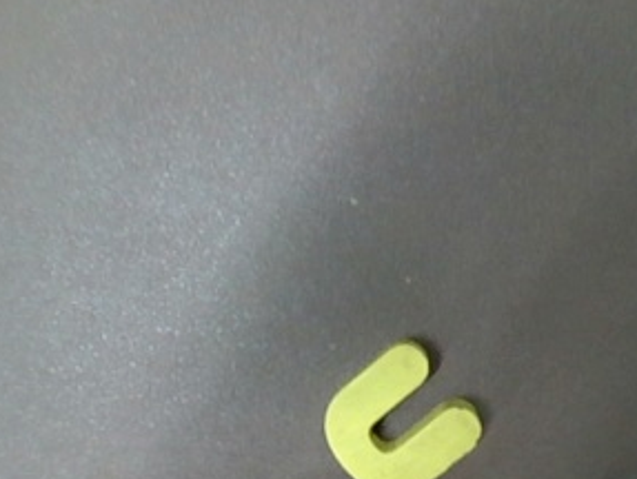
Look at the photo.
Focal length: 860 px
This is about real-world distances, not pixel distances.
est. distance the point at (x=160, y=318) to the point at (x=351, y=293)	3.6 centimetres
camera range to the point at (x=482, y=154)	15.6 centimetres
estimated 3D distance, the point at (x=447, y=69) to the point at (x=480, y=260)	3.5 centimetres
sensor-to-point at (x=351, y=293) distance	15.8 centimetres
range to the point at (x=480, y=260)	15.6 centimetres
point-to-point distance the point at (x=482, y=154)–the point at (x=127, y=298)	7.1 centimetres
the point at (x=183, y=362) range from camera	16.1 centimetres
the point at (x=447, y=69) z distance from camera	15.6 centimetres
